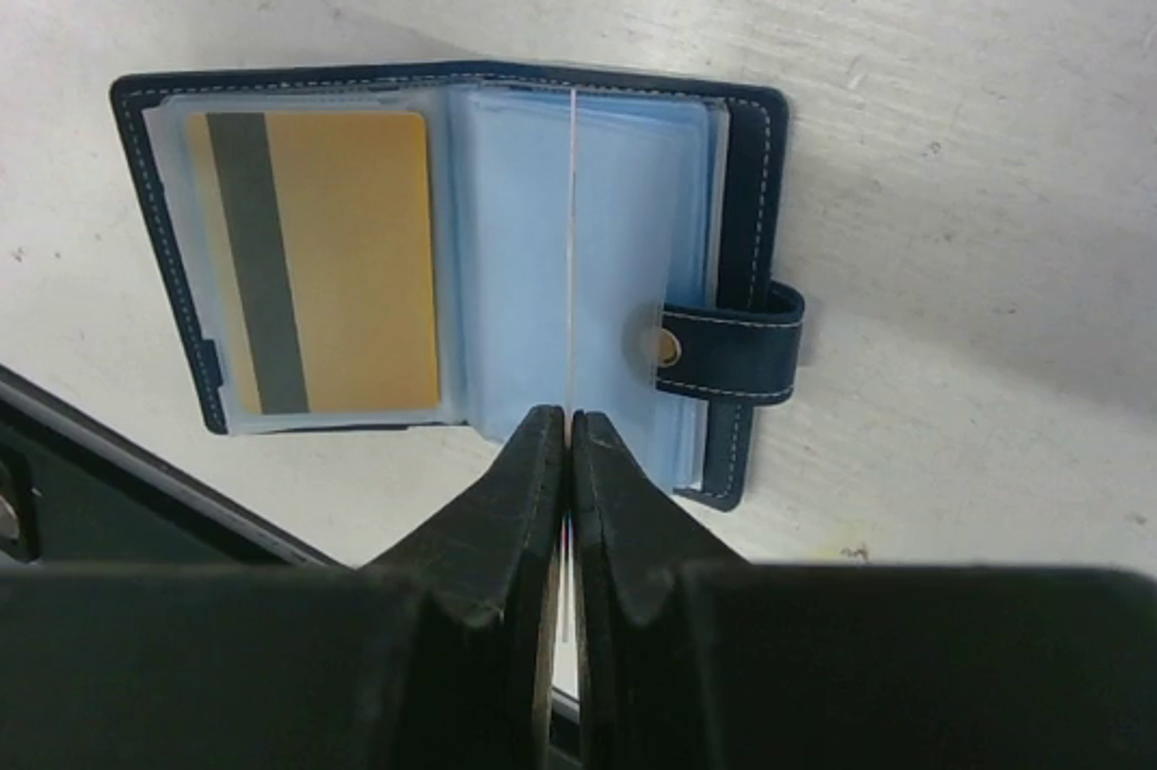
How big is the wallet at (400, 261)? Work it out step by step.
Actual size ~ 15.5 cm
Edge pixels: (150, 236), (802, 303)
Size in the image = sqrt((802 - 150)**2 + (303 - 236)**2) = 655 px
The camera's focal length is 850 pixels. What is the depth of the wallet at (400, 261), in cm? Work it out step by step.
Depth = focal length * actual size / size in the image = 850 * 15.5 / 655 = 20.1 cm
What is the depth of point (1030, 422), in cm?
17.8
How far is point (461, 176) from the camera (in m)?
0.203
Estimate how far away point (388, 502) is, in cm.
28.5
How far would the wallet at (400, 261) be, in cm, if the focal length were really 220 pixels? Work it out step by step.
Depth = focal length * actual size / size in the image = 220 * 15.5 / 655 = 5.2 cm
